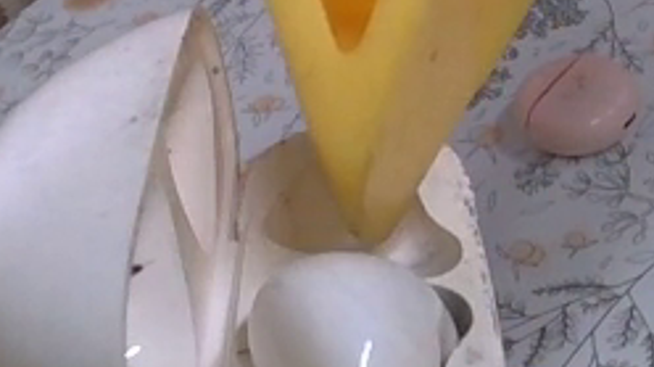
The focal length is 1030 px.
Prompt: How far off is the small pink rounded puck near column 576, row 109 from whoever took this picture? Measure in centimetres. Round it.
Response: About 41 cm.

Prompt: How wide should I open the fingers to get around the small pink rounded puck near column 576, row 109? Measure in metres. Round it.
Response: About 0.05 m.

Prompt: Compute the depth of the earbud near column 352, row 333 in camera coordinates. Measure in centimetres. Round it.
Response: About 7 cm.

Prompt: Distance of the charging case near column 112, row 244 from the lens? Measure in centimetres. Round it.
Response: About 6 cm.

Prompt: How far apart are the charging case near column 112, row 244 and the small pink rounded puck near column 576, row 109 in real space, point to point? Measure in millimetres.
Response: About 358 mm.

